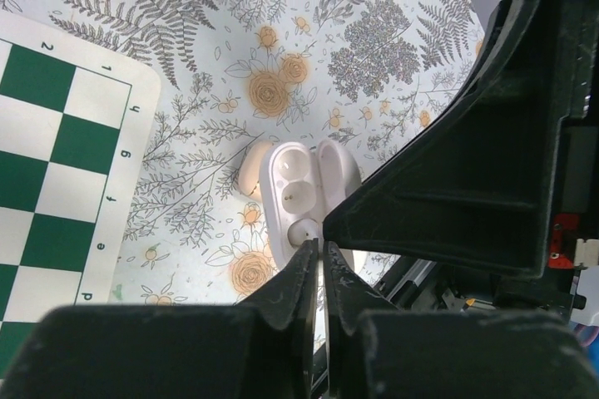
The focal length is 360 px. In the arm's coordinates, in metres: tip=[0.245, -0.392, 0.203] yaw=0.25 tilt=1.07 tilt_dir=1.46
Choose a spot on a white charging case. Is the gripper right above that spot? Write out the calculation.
White charging case: at (309, 180)
Spot straight below the gripper: (203, 240)
Gap right in the image ≈ 0.000 m
Gap up in the image ≈ 0.030 m
Image right, in the arm's axes = (cos(yaw), sin(yaw)) = (cos(0.25), sin(0.25)) = (0.969, 0.247)
Image up, in the arm's axes = (-sin(yaw), cos(yaw)) = (-0.247, 0.969)
Move = gap right × image right + gap up × image up = 0.000 × (0.969, 0.247) + 0.030 × (-0.247, 0.969) = (-0.007, 0.029) m
New position = tip + move = (0.245, -0.392) + (-0.007, 0.029) = (0.238, -0.363) m
Length of the move = √((-0.007)² + 0.029²) = 0.030 m
Lined up (within 0.02 m)? 0.030 ≥ 0.02, so no
